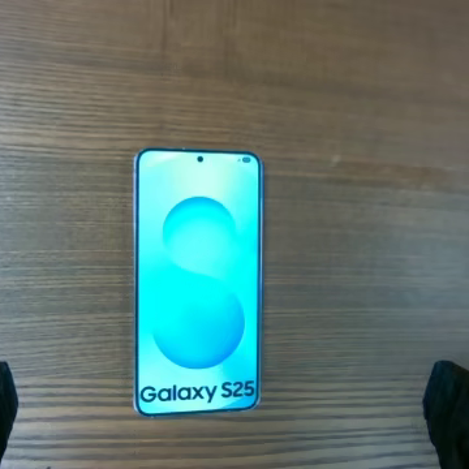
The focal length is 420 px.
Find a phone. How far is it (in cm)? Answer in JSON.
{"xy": [198, 201], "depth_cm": 23.0}
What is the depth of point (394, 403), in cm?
26.5
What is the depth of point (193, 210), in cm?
23.0
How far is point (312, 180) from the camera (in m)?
0.253
